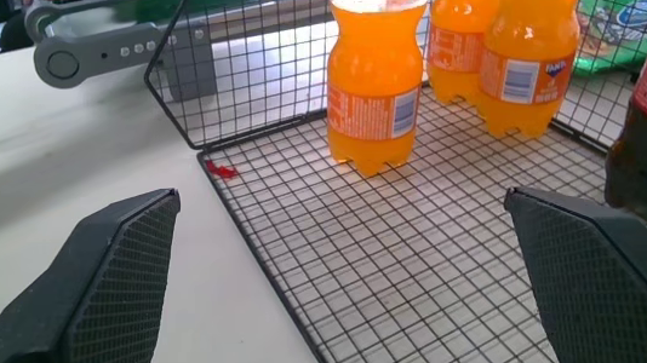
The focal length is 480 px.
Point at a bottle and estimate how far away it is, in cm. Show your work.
Location: (378, 1)
Endpoints: (335, 45), (417, 45)
Size in the image = 417 − 335 = 82 px
True size ≈ 5.1 cm
Distance from the camera = focal length × true size / size in the image = 480 × 5.1 / 82 = 29.9 cm
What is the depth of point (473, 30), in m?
0.366
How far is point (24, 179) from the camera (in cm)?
36.1
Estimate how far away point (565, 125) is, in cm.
37.2
